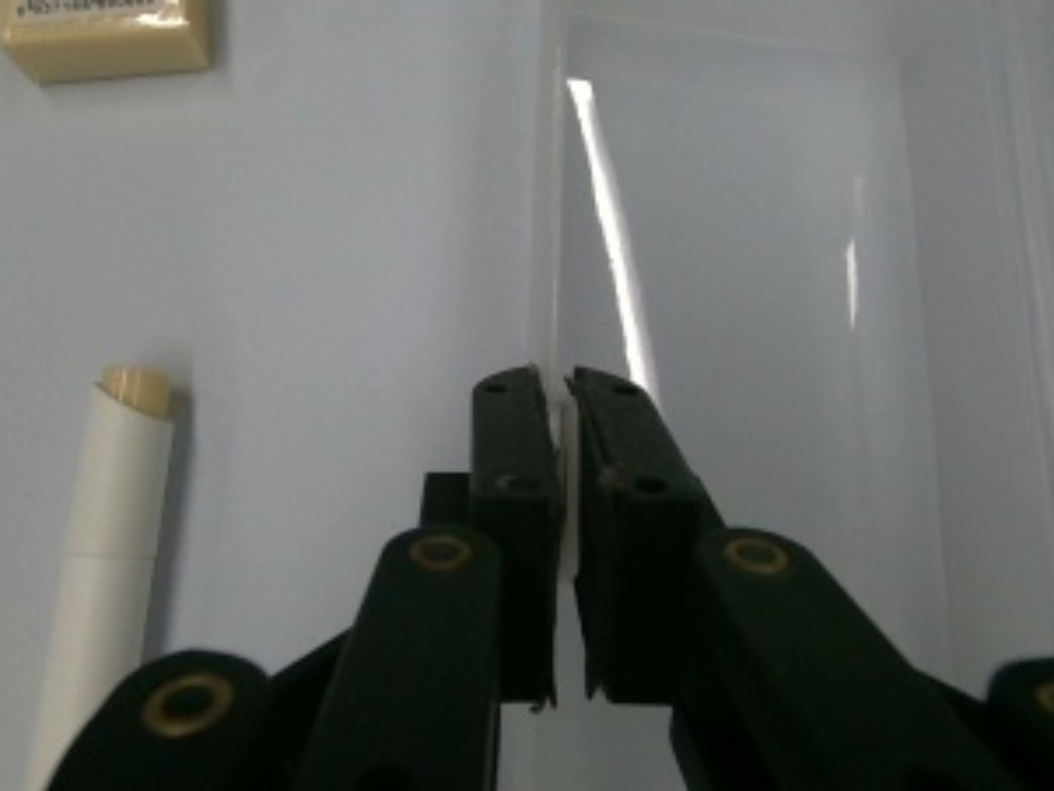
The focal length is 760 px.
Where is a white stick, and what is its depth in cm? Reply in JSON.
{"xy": [127, 432], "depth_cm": 11.3}
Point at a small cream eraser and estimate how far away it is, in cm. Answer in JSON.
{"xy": [103, 15], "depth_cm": 12.9}
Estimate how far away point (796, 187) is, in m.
0.13
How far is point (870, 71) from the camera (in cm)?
13.1
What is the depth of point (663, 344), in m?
0.13
